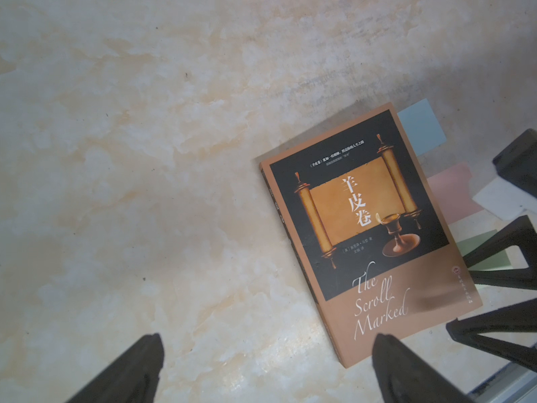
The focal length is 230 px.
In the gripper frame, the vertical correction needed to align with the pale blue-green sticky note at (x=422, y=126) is 0.049 meters up.
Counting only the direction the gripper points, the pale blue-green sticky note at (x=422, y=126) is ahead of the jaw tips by 0.213 meters.
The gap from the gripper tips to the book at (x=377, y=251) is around 0.156 meters.
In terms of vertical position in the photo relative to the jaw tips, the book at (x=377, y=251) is further up.
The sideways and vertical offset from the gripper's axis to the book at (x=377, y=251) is 0.109 meters to the right and 0.037 meters down.
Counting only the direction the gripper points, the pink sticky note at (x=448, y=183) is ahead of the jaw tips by 0.185 meters.
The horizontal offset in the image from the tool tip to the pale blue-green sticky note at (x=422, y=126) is 0.192 meters to the right.
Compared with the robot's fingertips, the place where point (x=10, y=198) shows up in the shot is higher.
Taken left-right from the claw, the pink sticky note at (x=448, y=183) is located 0.224 meters to the right.
